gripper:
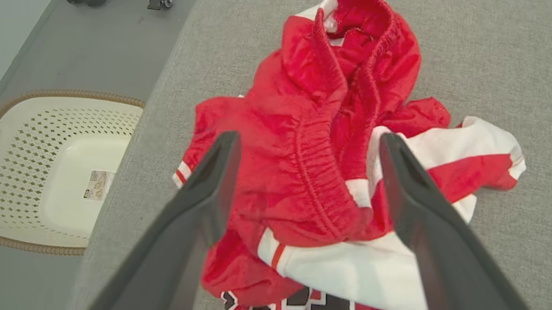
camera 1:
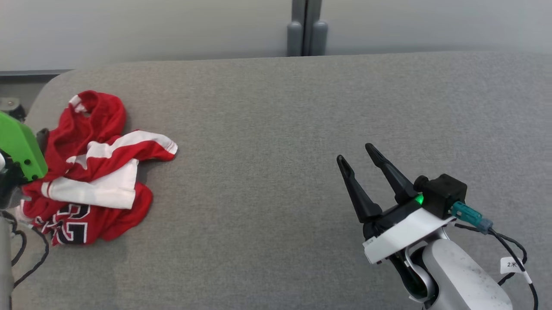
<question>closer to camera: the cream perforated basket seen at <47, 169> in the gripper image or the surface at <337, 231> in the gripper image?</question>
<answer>The surface at <337, 231> in the gripper image, I think.</answer>
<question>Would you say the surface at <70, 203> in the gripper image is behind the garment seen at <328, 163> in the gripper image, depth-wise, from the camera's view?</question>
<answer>Yes</answer>
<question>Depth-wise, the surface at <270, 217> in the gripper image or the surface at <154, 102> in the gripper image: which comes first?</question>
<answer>The nearer one is the surface at <270, 217> in the gripper image.</answer>
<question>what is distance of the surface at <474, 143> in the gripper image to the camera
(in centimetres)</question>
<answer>Its depth is about 21.1 cm.</answer>
